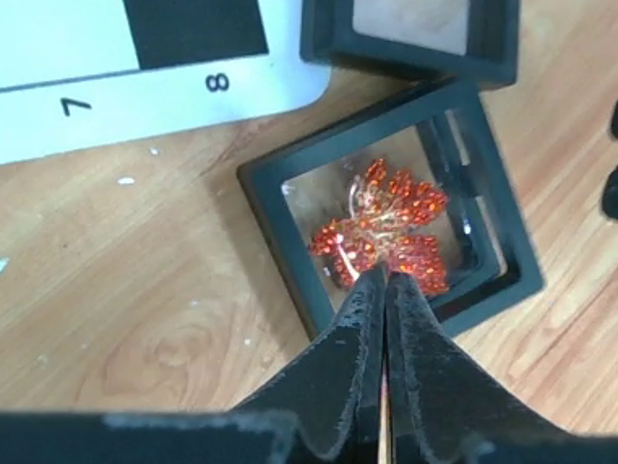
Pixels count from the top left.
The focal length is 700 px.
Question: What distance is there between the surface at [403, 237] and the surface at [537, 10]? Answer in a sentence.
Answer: The distance is about 10.7 centimetres.

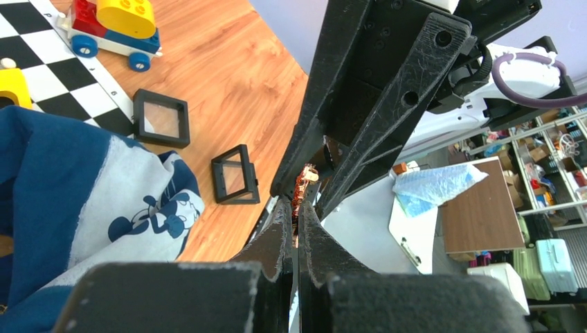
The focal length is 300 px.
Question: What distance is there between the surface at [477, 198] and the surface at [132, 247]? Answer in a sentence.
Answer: The distance is about 391.7 centimetres.

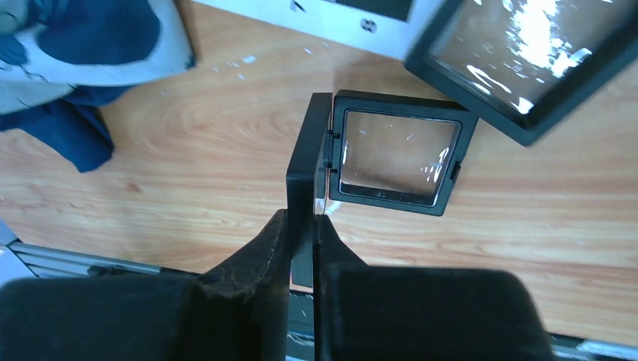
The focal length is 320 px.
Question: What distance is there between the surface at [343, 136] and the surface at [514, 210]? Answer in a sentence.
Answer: The distance is about 10.6 centimetres.

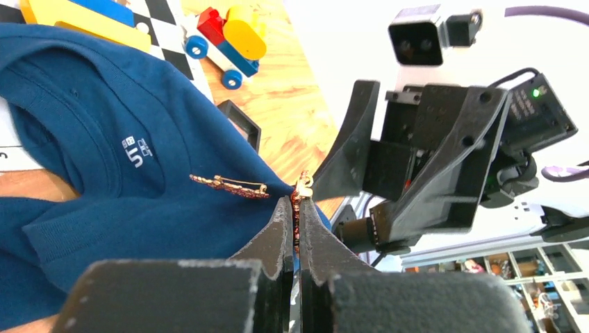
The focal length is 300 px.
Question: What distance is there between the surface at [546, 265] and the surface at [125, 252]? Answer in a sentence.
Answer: The distance is about 583.3 centimetres.

